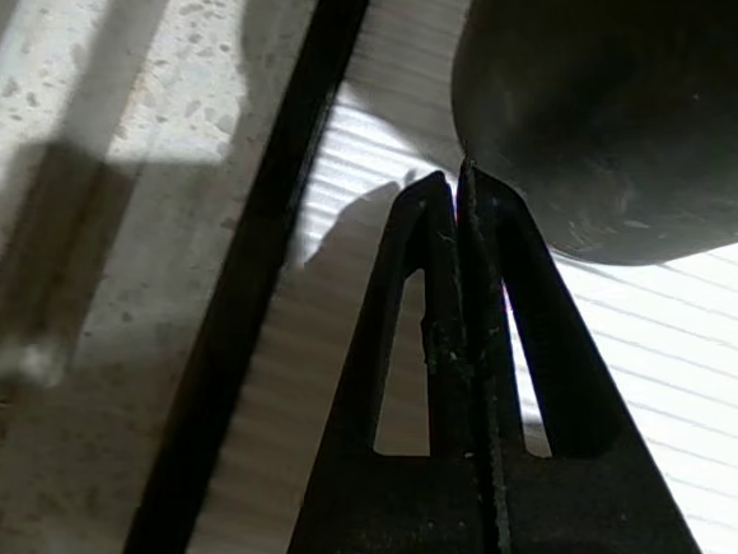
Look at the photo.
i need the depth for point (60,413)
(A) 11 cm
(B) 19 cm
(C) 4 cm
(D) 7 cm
B

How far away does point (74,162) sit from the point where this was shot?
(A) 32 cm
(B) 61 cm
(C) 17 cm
C

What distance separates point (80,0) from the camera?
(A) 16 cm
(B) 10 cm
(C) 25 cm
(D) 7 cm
A

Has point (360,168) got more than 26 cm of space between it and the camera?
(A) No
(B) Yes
A

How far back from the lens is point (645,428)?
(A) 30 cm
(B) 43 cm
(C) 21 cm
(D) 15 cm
D

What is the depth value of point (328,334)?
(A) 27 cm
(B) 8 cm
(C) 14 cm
C

